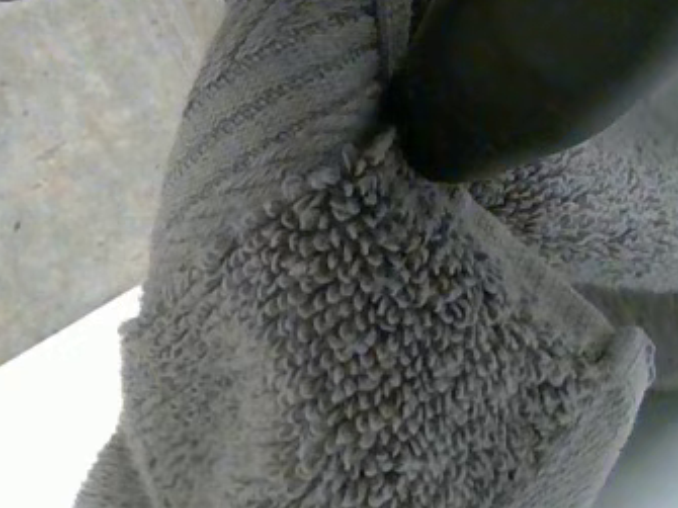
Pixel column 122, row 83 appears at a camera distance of 70.0 centimeters.
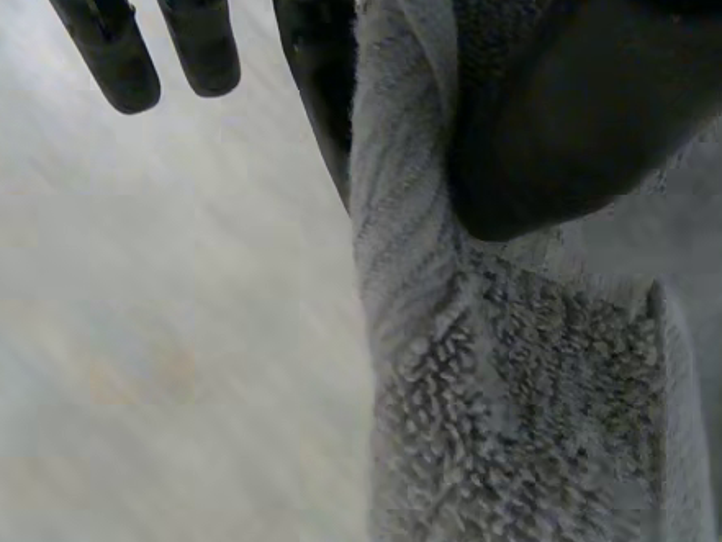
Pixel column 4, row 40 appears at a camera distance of 63.0 centimeters.
